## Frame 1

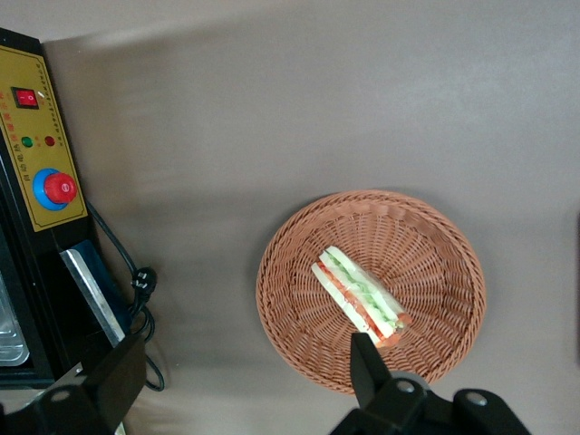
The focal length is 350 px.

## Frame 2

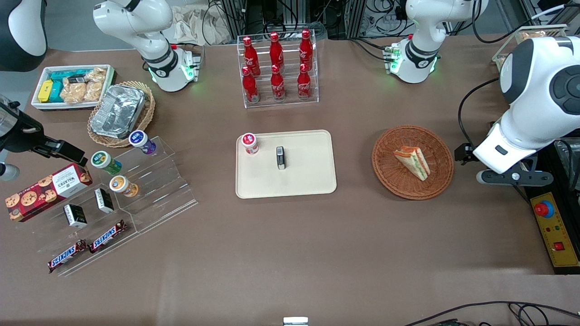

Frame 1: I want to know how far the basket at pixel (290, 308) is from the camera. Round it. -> 53 centimeters
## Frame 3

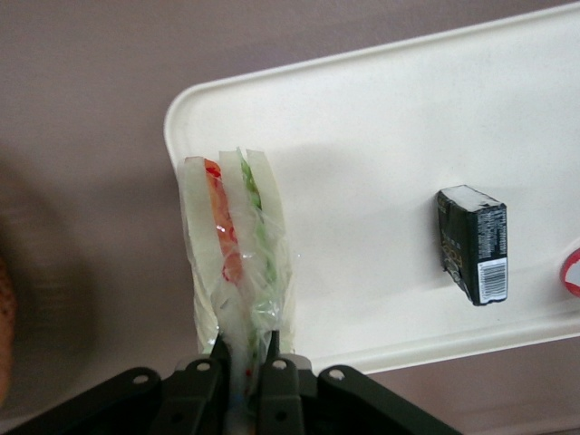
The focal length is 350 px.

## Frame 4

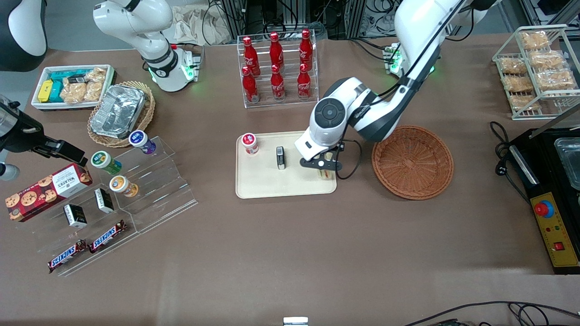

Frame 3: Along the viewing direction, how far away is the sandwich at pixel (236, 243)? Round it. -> 16 centimeters
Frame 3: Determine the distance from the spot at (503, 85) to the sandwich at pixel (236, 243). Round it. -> 23 centimeters
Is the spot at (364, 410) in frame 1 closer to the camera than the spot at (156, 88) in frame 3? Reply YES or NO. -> YES
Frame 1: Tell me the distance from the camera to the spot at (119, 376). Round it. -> 12 centimeters
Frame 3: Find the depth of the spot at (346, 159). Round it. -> 27 centimeters
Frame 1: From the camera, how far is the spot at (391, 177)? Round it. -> 47 centimeters
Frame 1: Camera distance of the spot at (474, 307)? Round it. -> 44 centimeters
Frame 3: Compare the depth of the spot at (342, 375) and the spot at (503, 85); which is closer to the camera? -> the spot at (342, 375)
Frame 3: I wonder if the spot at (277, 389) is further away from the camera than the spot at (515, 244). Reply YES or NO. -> NO
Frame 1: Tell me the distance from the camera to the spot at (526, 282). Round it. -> 48 centimeters
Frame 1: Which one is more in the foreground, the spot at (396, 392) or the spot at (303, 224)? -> the spot at (396, 392)
